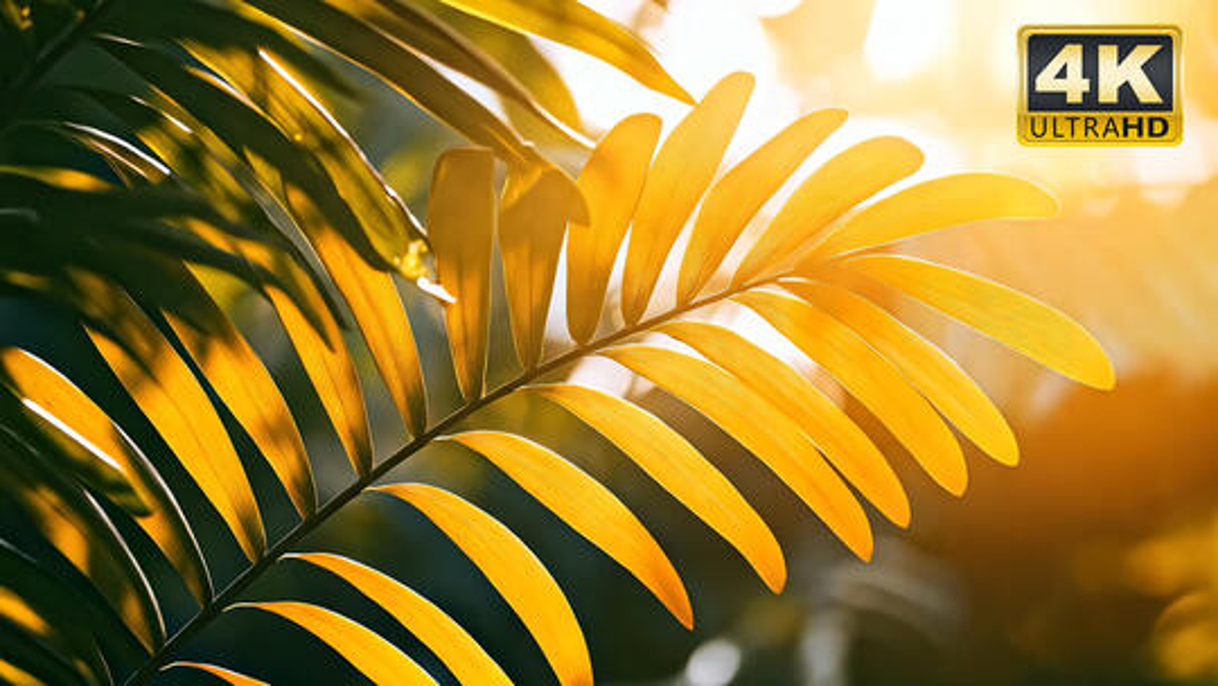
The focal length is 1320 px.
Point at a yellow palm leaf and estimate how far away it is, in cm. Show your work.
Location: (183, 418)
Opposite edges: (98, 285), (265, 547)
Size in the image = sqrt((265 - 98)**2 + (547 - 285)**2) = 311 px
Real size ~ 10.6 cm
Depth = focal length * real size / size in the image = 1320 * 10.6 / 311 = 45.0 cm
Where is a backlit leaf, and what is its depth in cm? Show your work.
Location: (756, 434)
Opposite edges: (623, 346), (871, 540)
Size in the image = sqrt((871 - 623)**2 + (540 - 346)**2) = 315 px
Real size ~ 11.4 cm
Depth = focal length * real size / size in the image = 1320 * 11.4 / 315 = 47.8 cm
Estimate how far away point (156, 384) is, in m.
0.441
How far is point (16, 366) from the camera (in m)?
0.438
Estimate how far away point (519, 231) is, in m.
0.448
